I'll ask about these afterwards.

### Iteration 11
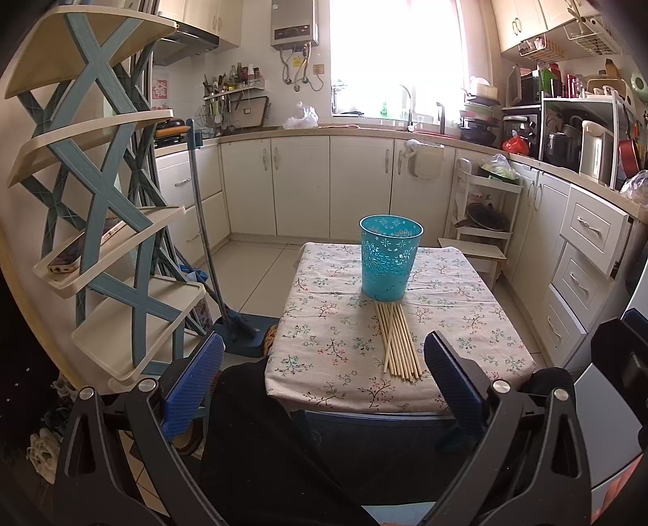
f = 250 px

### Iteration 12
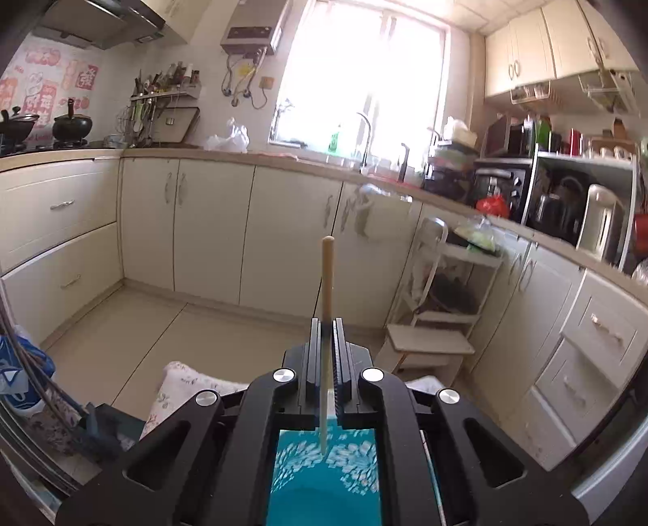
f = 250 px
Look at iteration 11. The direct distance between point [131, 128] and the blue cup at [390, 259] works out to 48.5 cm.
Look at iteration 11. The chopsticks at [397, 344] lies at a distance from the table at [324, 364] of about 13.6 cm.

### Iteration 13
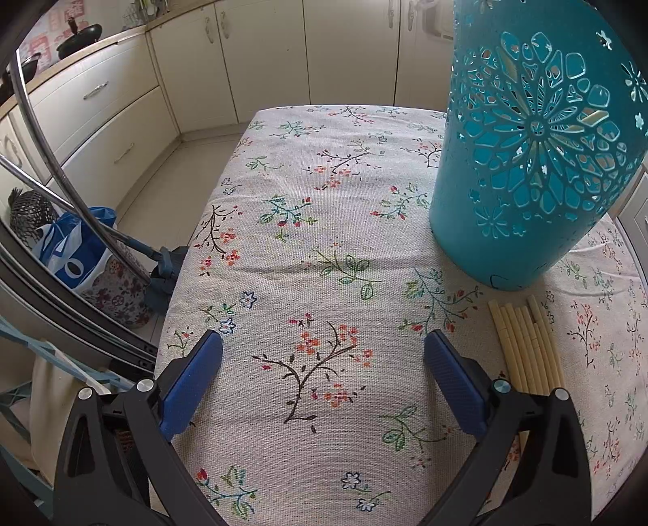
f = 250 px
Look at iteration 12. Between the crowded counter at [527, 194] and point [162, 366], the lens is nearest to point [162, 366].

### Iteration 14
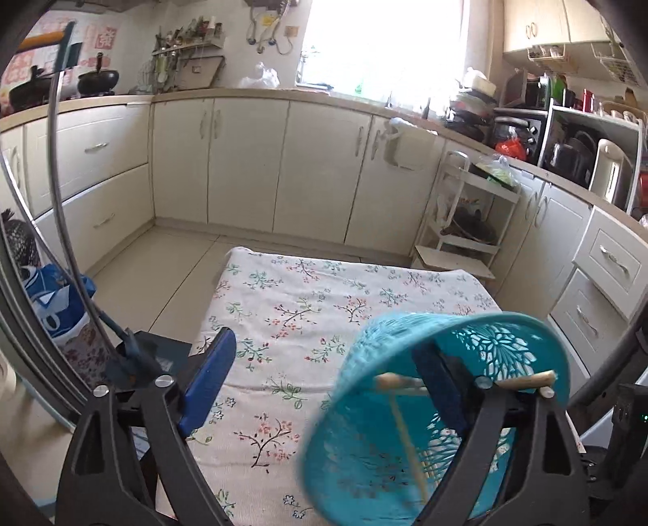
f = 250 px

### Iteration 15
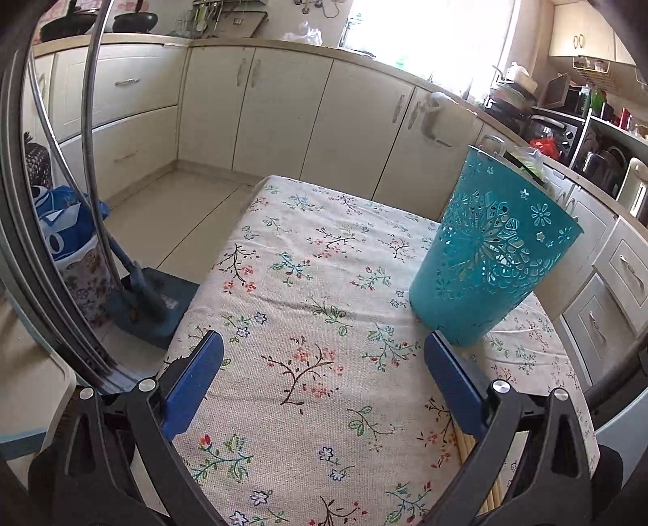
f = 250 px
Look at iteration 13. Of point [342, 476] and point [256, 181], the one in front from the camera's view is point [342, 476].
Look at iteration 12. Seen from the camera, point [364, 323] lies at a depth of 122.5 cm.
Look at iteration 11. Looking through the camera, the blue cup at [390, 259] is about 47.3 cm away.
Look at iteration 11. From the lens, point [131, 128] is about 21.0 cm away.
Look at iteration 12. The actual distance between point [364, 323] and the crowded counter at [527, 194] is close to 109.3 cm.
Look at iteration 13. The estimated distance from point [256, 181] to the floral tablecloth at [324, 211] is 6.5 cm.
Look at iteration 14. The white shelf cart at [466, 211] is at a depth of 106.6 cm.
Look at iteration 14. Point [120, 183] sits 84.8 cm from the camera.
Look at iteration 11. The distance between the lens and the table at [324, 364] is 37.9 cm.
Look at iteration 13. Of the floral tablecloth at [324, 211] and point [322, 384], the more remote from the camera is the floral tablecloth at [324, 211].
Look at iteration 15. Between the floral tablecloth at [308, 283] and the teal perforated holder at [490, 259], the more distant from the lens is the floral tablecloth.
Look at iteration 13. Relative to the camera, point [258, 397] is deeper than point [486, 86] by 3.7 cm.
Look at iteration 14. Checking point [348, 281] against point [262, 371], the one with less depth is point [262, 371].
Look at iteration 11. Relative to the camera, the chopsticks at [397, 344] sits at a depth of 41.3 cm.
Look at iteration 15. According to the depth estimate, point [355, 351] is 17.9 cm from the camera.
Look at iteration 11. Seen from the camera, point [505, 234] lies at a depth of 111.6 cm.
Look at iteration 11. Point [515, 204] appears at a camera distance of 104.6 cm.
